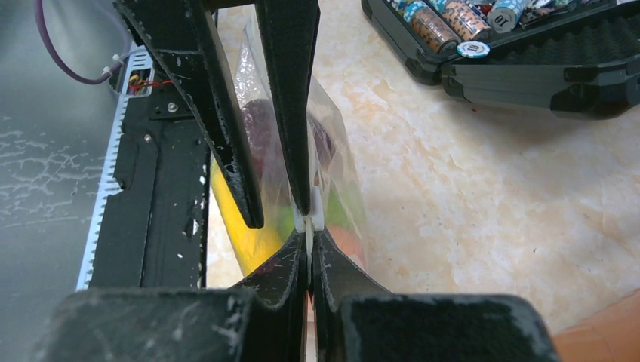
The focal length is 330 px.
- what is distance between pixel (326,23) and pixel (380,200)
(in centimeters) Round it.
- 33cm
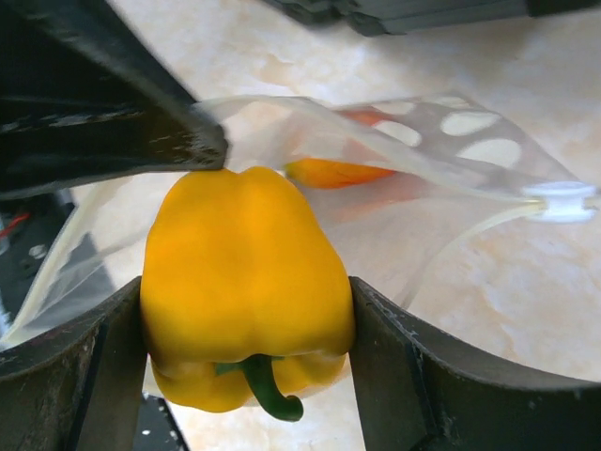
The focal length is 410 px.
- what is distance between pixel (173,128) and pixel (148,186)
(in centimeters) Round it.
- 29cm
